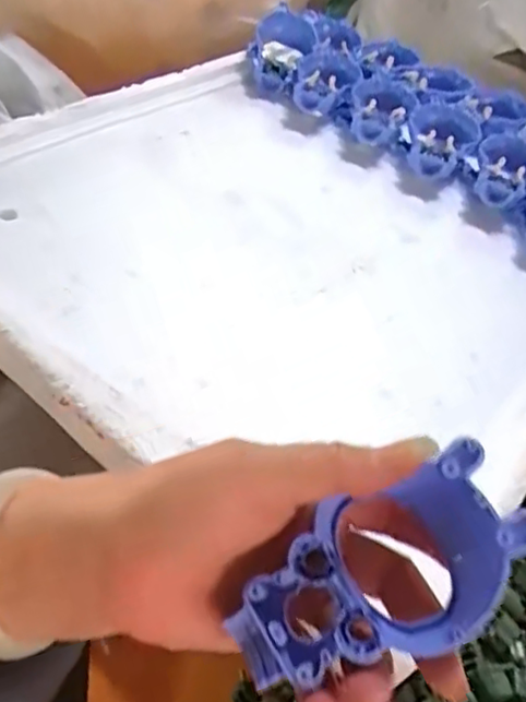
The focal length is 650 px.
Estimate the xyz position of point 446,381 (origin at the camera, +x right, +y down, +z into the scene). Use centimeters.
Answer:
(11.0, 1.9, 41.2)

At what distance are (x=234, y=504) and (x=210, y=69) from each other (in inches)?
21.15

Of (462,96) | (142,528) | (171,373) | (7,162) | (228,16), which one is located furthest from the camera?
(228,16)

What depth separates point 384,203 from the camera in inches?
21.05

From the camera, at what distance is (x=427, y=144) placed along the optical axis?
22.12 inches

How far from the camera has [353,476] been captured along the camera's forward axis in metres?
0.213

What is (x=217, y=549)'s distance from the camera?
215mm

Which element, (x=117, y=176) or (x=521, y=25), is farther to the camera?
(x=521, y=25)

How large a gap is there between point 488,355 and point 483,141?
0.244 m

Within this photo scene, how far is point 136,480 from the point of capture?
21.6cm

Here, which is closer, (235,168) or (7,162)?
(7,162)

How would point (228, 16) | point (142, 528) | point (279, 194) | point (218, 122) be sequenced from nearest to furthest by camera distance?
point (142, 528)
point (279, 194)
point (218, 122)
point (228, 16)

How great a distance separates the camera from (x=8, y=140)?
18.53 inches

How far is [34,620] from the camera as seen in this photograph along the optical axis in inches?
9.03

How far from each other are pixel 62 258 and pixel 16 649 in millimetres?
247

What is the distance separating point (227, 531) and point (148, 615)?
40 millimetres

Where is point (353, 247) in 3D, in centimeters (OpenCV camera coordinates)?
(6.2, -7.4, 47.5)

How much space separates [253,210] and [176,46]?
0.419 metres

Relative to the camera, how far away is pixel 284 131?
1.944 feet

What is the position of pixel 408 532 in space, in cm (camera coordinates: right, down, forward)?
(5.1, 6.6, 24.3)

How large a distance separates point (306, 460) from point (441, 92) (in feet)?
1.750

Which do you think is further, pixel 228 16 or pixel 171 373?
pixel 228 16

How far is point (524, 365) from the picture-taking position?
0.425 meters
